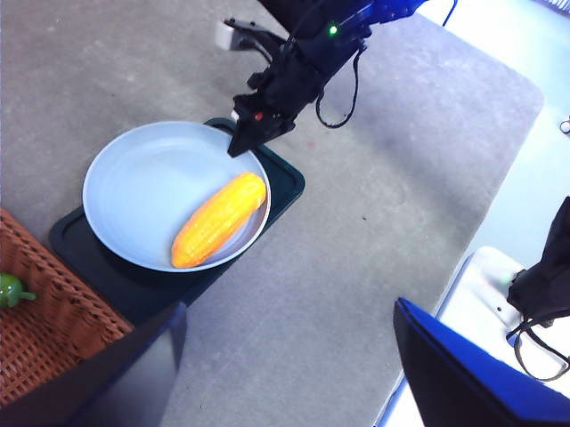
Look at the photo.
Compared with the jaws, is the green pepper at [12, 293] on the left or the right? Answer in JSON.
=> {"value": "left"}
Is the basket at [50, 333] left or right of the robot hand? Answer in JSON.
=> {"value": "left"}
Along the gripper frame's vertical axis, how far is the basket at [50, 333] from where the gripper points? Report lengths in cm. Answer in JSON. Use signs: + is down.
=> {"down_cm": 16.2}
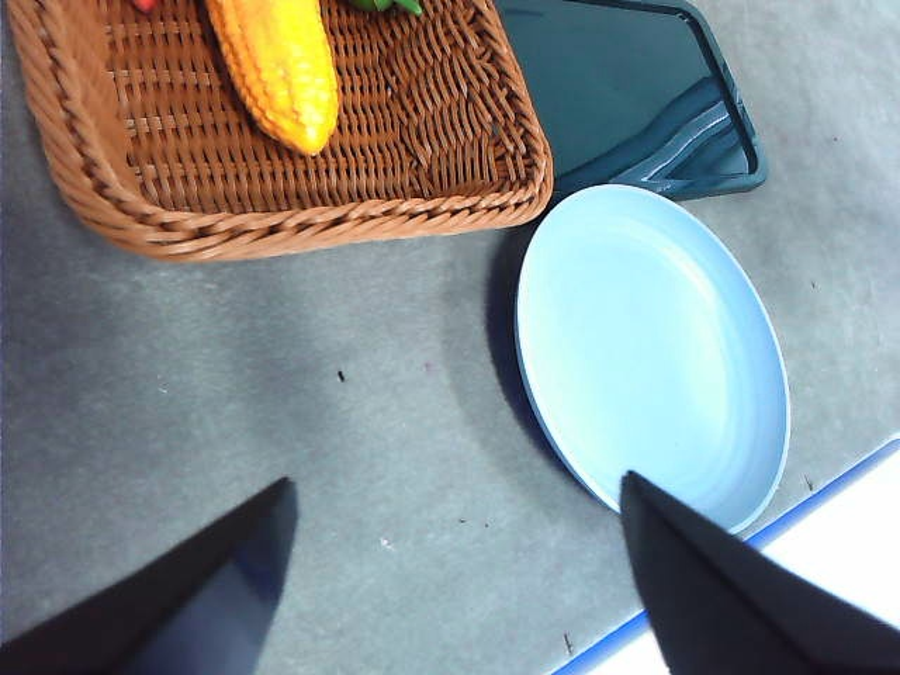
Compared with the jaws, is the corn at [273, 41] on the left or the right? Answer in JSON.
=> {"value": "left"}
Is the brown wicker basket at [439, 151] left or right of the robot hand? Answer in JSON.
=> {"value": "left"}
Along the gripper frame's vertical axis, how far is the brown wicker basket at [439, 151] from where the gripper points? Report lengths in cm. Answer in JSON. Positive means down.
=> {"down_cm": -4.7}
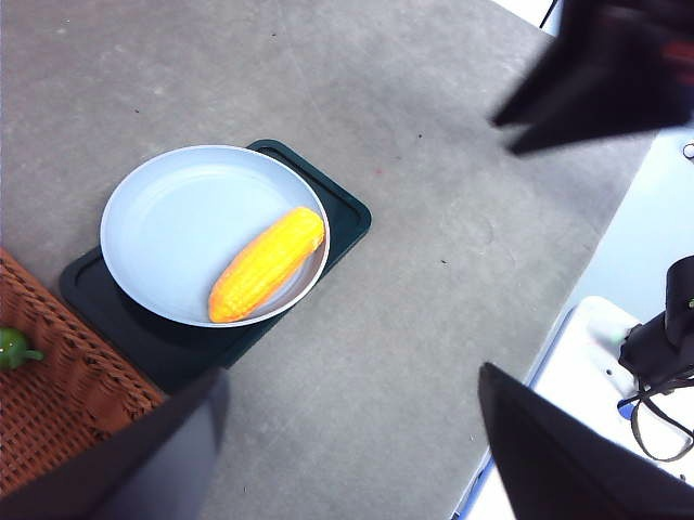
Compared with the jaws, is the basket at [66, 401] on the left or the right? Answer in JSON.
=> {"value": "left"}
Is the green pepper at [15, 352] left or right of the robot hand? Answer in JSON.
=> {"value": "left"}
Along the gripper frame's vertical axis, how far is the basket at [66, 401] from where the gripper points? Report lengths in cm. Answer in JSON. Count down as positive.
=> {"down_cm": 15.7}
